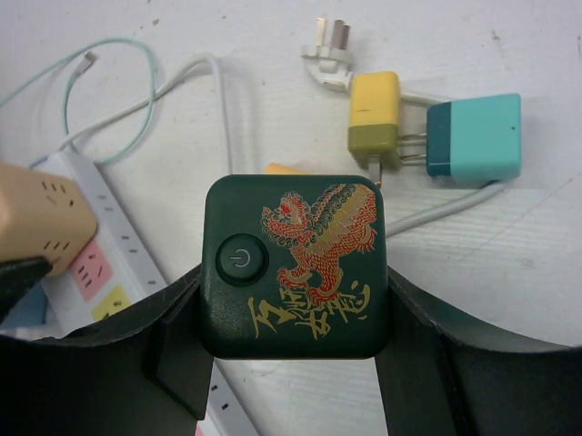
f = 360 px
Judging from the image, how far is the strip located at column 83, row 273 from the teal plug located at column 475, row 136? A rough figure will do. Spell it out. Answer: twenty-seven centimetres
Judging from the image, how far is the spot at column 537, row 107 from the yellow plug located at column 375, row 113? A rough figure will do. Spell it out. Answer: nine centimetres
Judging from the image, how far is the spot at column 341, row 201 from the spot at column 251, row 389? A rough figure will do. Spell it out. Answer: eighteen centimetres
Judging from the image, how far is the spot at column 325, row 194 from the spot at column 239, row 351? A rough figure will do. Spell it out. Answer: five centimetres
